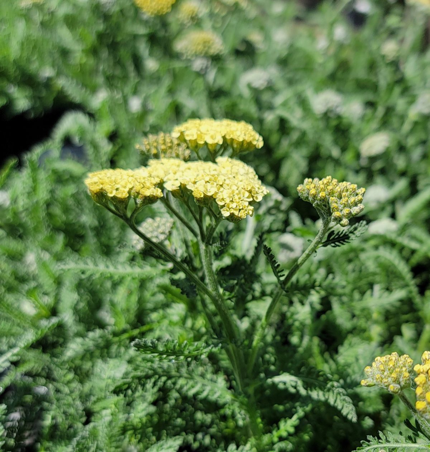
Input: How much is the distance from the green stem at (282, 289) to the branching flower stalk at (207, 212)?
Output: 4.5 centimetres
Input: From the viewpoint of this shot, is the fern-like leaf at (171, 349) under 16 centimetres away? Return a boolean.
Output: false
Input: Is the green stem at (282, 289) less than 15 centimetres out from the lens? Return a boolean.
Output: false
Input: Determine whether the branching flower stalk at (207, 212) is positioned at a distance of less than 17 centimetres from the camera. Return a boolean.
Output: false
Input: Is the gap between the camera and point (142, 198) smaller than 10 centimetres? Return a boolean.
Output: false
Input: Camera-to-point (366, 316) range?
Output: 37.2 centimetres
